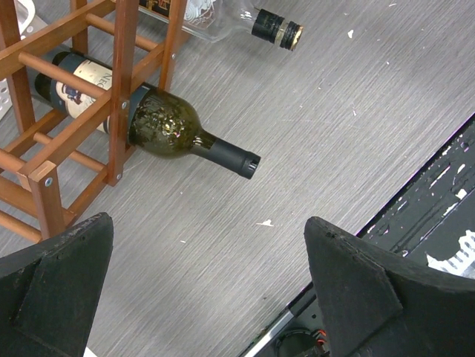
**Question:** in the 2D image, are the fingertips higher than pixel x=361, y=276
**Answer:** Yes.

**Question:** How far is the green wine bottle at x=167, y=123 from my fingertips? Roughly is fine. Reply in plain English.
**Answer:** Distance from the fingertips to the green wine bottle at x=167, y=123: 8 inches.

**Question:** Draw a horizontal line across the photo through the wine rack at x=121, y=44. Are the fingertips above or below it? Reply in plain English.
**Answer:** In the photo, the fingertips are below the wine rack at x=121, y=44.

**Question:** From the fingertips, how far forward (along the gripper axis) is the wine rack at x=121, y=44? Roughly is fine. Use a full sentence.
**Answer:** The remaining forward travel before the fingers are even with the wine rack at x=121, y=44 is 6 inches.

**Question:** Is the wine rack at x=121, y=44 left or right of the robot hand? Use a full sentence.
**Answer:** With respect to the fingers, the wine rack at x=121, y=44 is located on the left.

